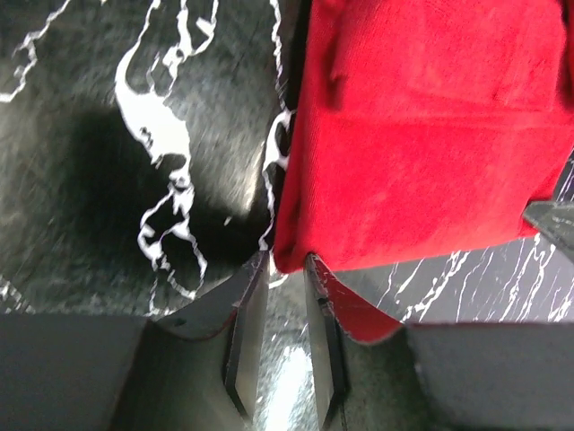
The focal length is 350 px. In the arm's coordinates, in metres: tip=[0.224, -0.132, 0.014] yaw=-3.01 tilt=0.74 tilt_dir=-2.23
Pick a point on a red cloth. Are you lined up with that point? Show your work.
Red cloth: at (435, 120)
Where the gripper would land if lowered straight down: (281, 262)
Offset right in the image ≈ 0.077 m
Offset up in the image ≈ 0.056 m
Image right, in the arm's axes = (cos(yaw), sin(yaw)) = (cos(-3.01), sin(-3.01)) = (-0.991, -0.131)
Image up, in the arm's axes = (-sin(yaw), cos(yaw)) = (0.131, -0.991)
Move = offset right · image right + offset up · image up = 0.077 · (-0.991, -0.131) + 0.056 · (0.131, -0.991) = (-0.069, -0.066) m
Goal = tip + move = (0.224, -0.132) + (-0.069, -0.066) = (0.155, -0.198) m
Distance to move = √((-0.069)² + (-0.066)²) = 0.095 m
Lined up (within 0.02 m)? 0.095 ≥ 0.02, so no
